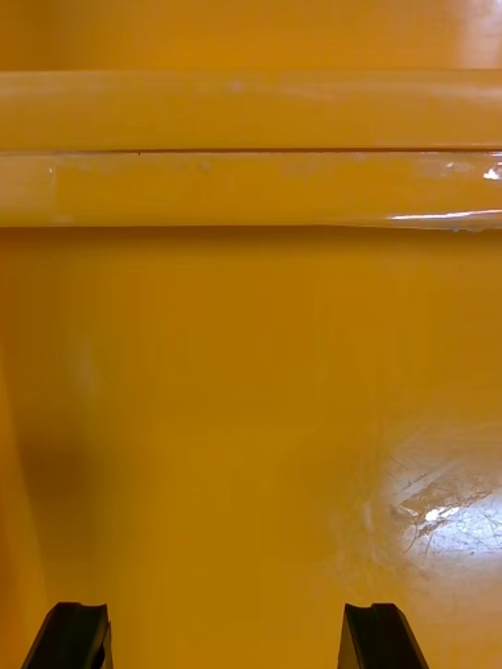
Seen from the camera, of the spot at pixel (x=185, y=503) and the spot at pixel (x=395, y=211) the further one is the spot at pixel (x=185, y=503).
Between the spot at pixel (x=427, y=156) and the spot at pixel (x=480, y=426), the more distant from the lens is the spot at pixel (x=480, y=426).
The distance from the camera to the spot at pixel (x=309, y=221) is 11.6 cm.
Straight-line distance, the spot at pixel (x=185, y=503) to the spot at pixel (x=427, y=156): 16.3 cm.
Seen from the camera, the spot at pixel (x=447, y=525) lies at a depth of 22.5 cm.
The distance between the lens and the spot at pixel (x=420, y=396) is 20.4 cm.
